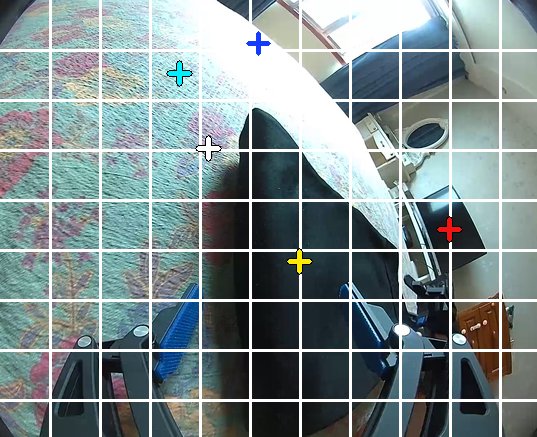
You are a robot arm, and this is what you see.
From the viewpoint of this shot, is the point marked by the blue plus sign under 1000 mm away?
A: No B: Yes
B
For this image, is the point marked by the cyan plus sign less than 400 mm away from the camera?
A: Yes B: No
A
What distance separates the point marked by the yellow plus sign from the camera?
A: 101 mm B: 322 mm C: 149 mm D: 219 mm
C
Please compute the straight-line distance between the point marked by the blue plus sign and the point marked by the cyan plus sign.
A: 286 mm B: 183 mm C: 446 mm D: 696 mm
D
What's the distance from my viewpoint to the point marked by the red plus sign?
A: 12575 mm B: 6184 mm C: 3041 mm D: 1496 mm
D
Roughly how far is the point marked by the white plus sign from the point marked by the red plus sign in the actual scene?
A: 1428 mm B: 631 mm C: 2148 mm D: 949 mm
C
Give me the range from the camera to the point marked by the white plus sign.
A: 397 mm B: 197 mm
B
